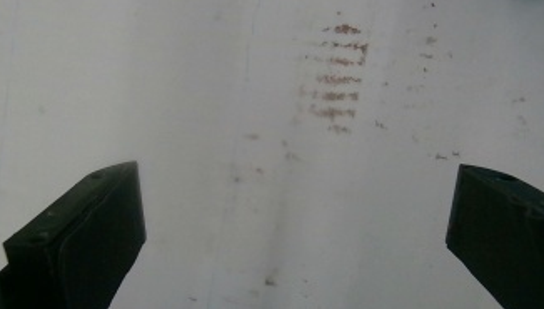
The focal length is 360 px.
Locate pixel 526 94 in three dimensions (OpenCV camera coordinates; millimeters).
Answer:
(162, -38, 236)

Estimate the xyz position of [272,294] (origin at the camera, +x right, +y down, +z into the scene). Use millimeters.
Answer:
(0, 99, 255)

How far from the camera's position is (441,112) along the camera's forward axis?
24.0 centimetres

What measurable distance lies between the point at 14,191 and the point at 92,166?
0.07 metres

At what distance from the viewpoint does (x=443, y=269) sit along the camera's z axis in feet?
0.81

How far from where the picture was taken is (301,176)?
0.818 ft

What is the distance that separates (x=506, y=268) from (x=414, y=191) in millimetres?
180

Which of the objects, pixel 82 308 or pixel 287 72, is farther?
pixel 287 72

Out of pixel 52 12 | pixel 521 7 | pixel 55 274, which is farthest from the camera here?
pixel 52 12

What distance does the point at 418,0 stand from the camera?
23.8 centimetres

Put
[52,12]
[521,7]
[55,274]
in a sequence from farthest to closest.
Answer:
[52,12], [521,7], [55,274]

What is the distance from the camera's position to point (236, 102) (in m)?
0.25

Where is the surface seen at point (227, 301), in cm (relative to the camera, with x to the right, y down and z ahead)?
(-3.2, 10.5, 25.8)

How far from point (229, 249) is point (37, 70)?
7.64 inches

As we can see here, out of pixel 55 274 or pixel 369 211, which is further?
pixel 369 211

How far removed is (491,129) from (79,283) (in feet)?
0.82

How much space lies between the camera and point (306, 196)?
0.819 ft

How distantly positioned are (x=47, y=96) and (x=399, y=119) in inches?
9.95

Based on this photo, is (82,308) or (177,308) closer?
(82,308)

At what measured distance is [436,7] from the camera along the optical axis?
0.24m

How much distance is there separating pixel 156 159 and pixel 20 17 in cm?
14.8

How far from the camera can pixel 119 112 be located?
0.847 feet

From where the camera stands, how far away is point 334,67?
0.802 ft
